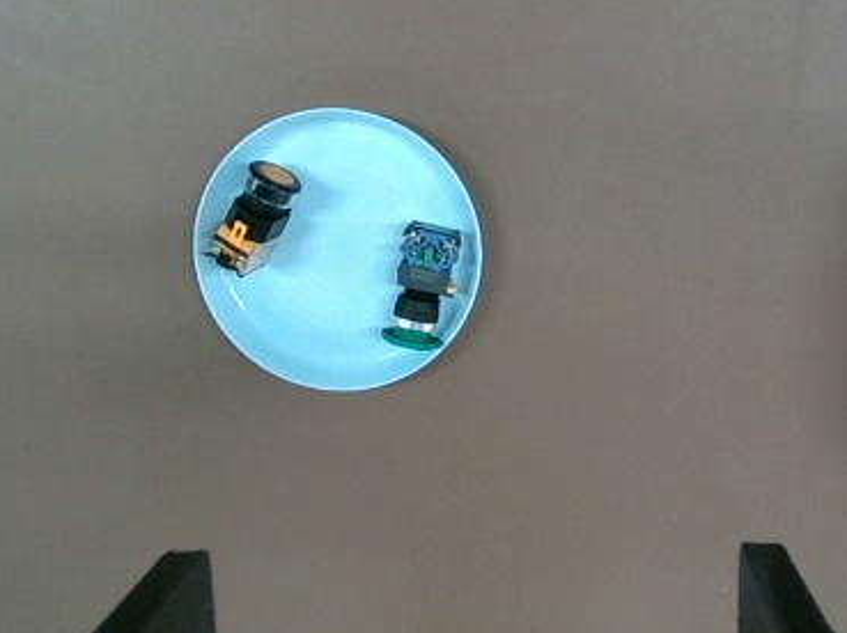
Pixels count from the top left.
> How far must you still advance to be level with the blue plate near [338, 276]? Reply in plain English.
Projected onto the approach axis, the distance from the fingertips to the blue plate near [338, 276] comes to 0.426m.
> For the tool to point directly at the switch near [255, 212], does it move up or down in the camera picture? Reply in plain English.
For the jaws to point directly at the switch near [255, 212], the camera frame direction is up.
> What forward distance along the approach axis separates the fingertips from the switch near [255, 212]? Reply in plain English.
In the gripper's forward direction, the gap from the tips to the switch near [255, 212] measures 0.387m.
